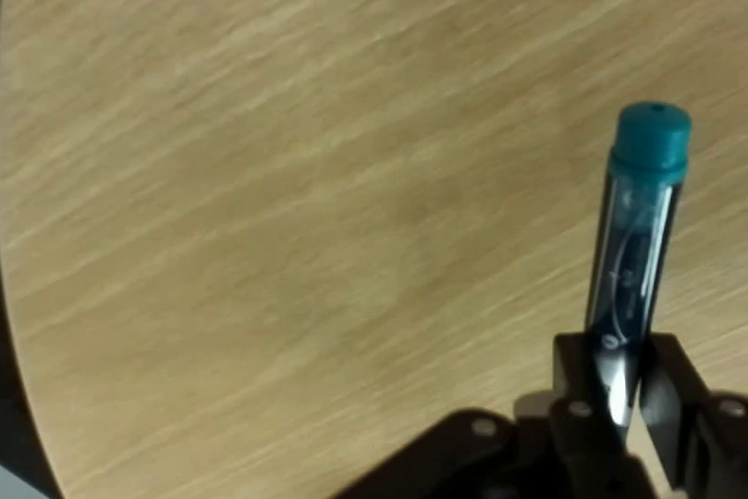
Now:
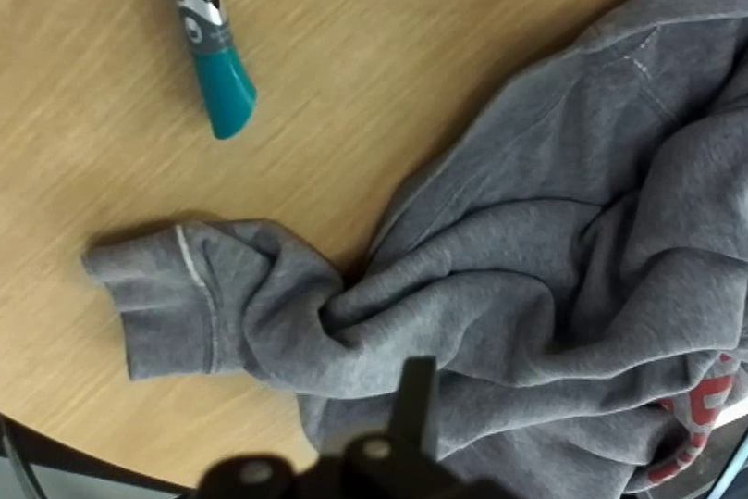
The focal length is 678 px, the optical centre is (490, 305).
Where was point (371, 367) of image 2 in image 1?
out of view
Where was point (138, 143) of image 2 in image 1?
hidden
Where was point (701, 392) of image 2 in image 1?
out of view
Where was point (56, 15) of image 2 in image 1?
[400, 343]
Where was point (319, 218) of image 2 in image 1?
out of view
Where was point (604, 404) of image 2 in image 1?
out of view
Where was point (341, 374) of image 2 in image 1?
out of view
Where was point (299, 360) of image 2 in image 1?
out of view
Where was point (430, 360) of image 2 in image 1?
on the gripper
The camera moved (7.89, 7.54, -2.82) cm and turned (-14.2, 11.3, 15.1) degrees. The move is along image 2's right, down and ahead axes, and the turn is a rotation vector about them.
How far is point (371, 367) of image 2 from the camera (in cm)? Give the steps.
In image 1: out of view, so can't triangulate
Depth: about 33.8 cm
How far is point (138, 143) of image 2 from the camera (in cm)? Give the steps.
In image 1: hidden, so can't triangulate
Depth: about 28.8 cm
